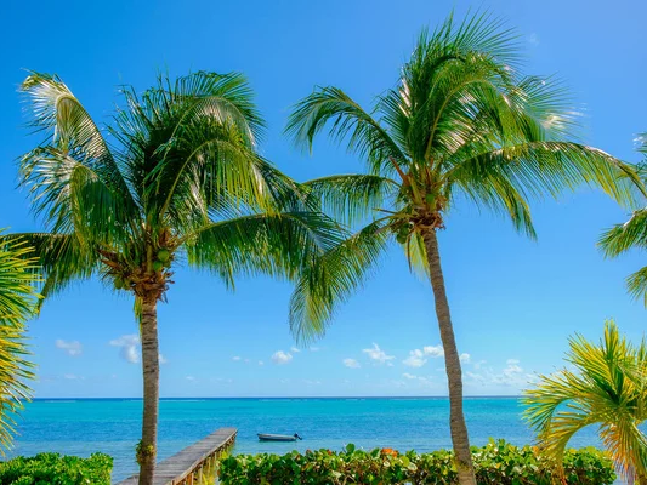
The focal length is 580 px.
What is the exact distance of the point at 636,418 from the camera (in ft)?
18.3

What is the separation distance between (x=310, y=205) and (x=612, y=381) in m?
5.01

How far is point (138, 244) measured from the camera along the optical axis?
8498 millimetres

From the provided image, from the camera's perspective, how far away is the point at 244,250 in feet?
29.4

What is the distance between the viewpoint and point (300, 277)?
8.91 meters

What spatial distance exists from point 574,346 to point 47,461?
24.1 feet

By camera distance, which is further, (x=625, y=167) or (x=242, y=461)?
(x=242, y=461)

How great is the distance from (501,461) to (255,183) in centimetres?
502

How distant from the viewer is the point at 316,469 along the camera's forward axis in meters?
7.91

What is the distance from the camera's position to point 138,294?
28.0ft

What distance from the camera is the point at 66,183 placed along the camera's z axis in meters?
7.23

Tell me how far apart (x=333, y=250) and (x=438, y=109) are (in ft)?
8.11

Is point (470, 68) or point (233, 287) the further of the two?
point (233, 287)

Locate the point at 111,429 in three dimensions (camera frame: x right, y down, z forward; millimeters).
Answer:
(-19522, 17236, 53928)

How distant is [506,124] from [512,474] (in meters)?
4.66

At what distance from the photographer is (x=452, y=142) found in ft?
26.5

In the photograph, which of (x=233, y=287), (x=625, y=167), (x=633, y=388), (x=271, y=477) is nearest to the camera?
(x=633, y=388)

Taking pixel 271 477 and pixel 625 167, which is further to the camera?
pixel 271 477

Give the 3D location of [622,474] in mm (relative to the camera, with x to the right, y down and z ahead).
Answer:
(3205, 2495, 6223)

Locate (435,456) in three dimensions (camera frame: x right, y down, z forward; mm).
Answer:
(1553, 2979, 8097)

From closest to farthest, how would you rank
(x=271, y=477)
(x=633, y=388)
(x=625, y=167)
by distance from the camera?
1. (x=633, y=388)
2. (x=625, y=167)
3. (x=271, y=477)

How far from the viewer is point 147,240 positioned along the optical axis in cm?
845

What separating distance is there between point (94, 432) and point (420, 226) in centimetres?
5177
